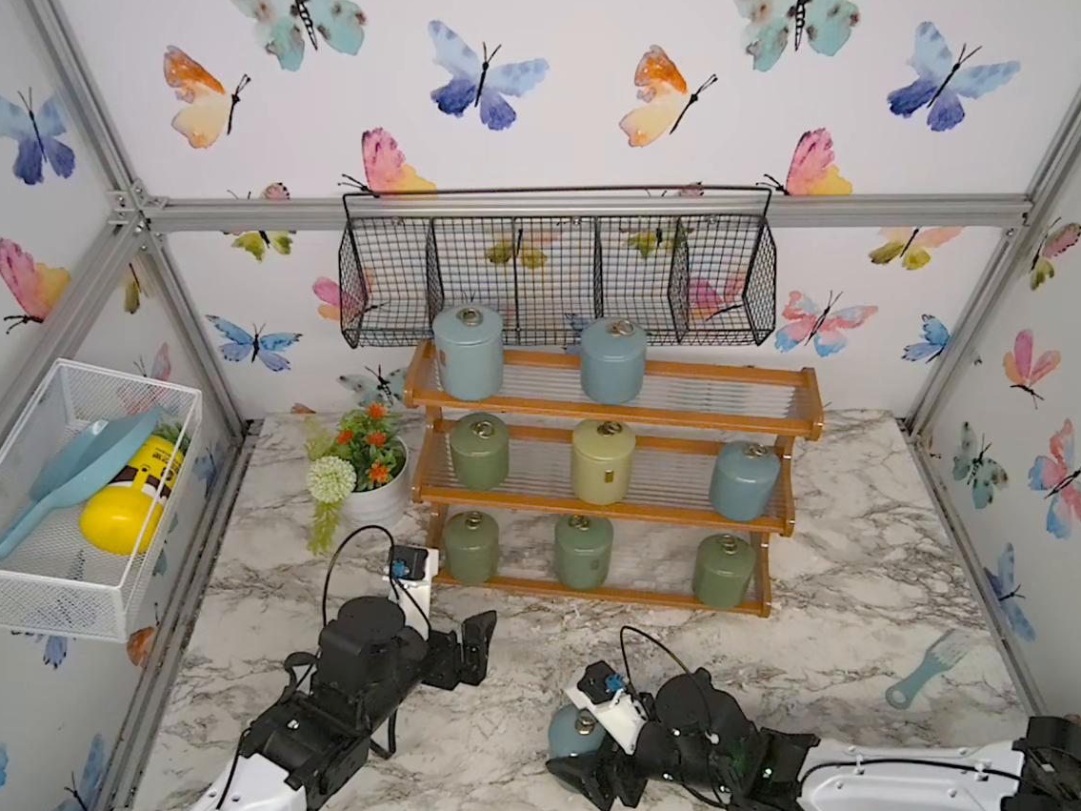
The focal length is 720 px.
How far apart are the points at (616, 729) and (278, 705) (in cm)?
32.2
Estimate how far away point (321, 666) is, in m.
0.598
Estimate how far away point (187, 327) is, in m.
1.079
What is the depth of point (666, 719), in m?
0.643
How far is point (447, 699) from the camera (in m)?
0.926
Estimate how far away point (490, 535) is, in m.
0.990
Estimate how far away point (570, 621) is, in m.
0.999
